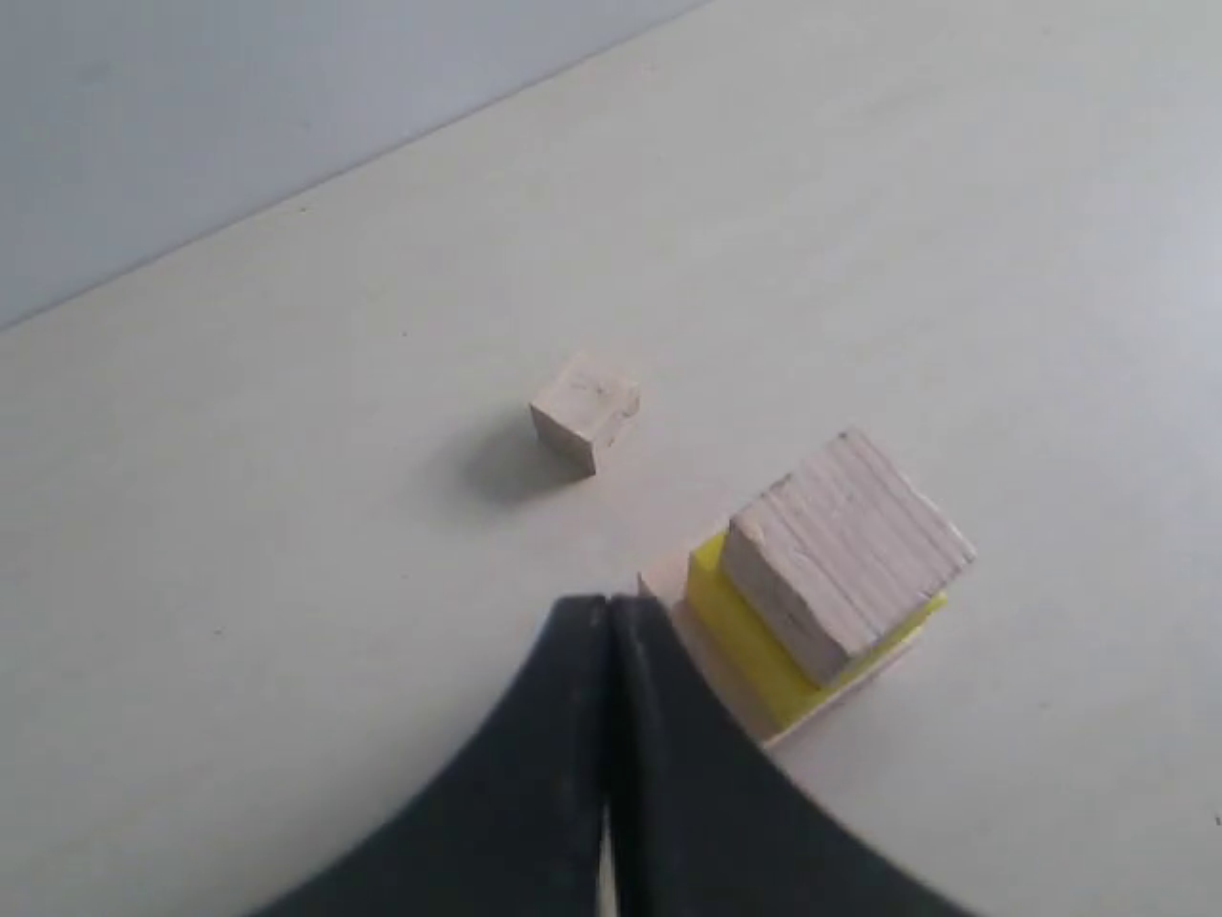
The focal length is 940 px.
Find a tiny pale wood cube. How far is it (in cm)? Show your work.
Pixel: (587, 405)
Edges: (555, 449), (608, 372)
Span in pixels = sqrt((608 - 555)**2 + (449 - 372)**2) = 93 px
Real span ~ 4.9 cm
Depth = focal length * real span / span in pixels = 940 * 4.9 / 93 = 49.5 cm
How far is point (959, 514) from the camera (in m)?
0.467
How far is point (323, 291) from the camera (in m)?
0.544
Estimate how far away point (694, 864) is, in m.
0.064
